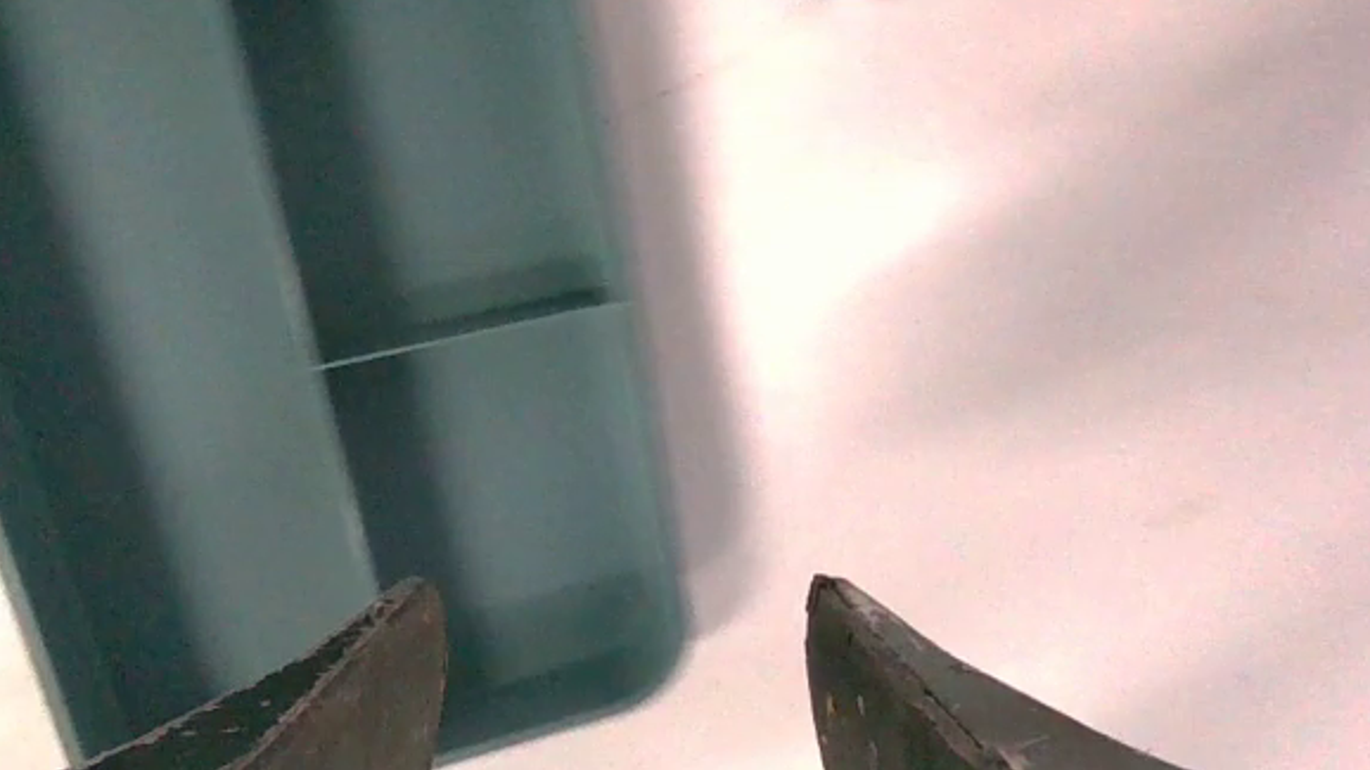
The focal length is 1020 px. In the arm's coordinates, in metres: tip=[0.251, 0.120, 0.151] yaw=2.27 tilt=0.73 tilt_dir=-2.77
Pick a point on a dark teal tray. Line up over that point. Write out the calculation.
Dark teal tray: at (216, 126)
Going straight down, the gripper lands at: (486, 448)
Gap right in the image ≈ -0.063 m
Gap up in the image ≈ 0.080 m
Image right, in the arm's axes = (cos(yaw), sin(yaw)) = (cos(2.27), sin(2.27)) = (-0.644, 0.765)
Image up, in the arm's axes = (-sin(yaw), cos(yaw)) = (-0.765, -0.644)
Move = gap right × image right + gap up × image up = -0.063 × (-0.644, 0.765) + 0.080 × (-0.765, -0.644) = (-0.021, -0.100) m
Goal = tip + move = (0.251, 0.120) + (-0.021, -0.100) = (0.230, 0.020) m
Length of the move = √((-0.021)² + (-0.100)²) = 0.102 m
Already lined up (within 0.02 m)? 0.102 ≥ 0.02, so no
